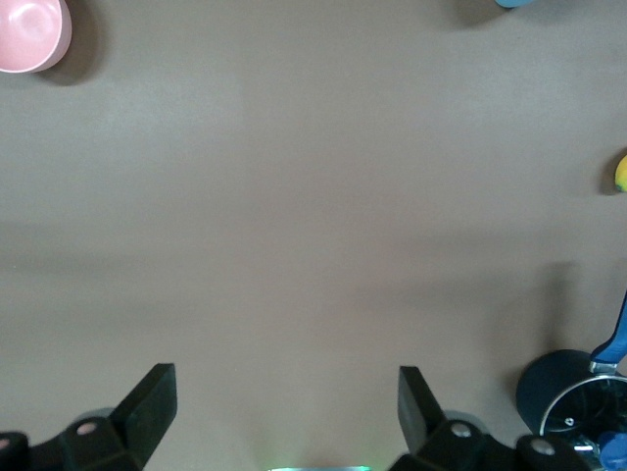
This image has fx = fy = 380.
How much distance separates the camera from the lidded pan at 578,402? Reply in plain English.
Measured from the camera, the lidded pan at 578,402 is 573 mm away.
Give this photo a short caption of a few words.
Open gripper above a mostly clear surface
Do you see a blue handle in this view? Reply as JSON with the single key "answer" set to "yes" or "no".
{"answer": "yes"}
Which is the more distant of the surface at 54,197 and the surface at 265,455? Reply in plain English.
Seen from the camera, of the surface at 54,197 and the surface at 265,455 the further one is the surface at 265,455.
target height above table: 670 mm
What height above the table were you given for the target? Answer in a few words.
670 mm
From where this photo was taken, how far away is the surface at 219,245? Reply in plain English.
The surface at 219,245 sits 568 mm from the camera.
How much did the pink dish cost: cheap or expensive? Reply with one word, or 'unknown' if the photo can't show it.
Unknown
